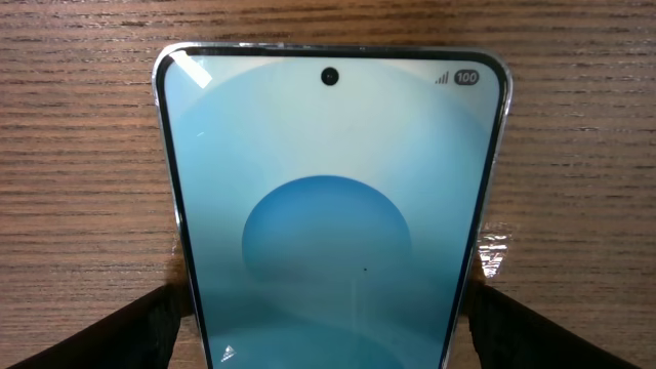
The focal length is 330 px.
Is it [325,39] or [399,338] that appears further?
[399,338]

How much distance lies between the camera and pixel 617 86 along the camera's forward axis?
7.4 centimetres

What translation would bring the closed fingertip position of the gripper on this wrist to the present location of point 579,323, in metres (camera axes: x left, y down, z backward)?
(-0.078, 0.009, -0.006)

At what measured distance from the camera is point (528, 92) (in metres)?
0.075

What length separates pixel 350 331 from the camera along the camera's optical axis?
9.3 cm

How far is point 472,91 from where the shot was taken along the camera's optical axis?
0.067 metres

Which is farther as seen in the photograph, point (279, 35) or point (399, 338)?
point (399, 338)

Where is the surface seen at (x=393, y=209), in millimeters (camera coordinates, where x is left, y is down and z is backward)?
(-15, 6, -77)

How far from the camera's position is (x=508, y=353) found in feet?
0.255

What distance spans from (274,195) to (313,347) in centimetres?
5.0

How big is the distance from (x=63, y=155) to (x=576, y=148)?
125mm

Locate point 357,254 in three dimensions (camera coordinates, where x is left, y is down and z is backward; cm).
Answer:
(-0.7, 1.7, -8.2)

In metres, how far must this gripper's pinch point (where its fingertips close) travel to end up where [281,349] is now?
0.019

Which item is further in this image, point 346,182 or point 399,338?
point 399,338

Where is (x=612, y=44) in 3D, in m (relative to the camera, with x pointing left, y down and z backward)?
(-0.061, -0.030, -0.071)

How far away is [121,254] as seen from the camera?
9.1cm

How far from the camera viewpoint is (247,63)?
6.4cm

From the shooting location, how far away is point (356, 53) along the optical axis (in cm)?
6.5

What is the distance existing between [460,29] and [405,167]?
31 mm

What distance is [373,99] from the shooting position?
6.6 cm

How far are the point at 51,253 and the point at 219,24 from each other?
79mm

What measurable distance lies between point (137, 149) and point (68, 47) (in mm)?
25

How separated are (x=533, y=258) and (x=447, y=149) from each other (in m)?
0.047

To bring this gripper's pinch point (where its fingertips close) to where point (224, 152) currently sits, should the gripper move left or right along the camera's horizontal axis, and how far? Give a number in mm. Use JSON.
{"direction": "left", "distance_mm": 21}
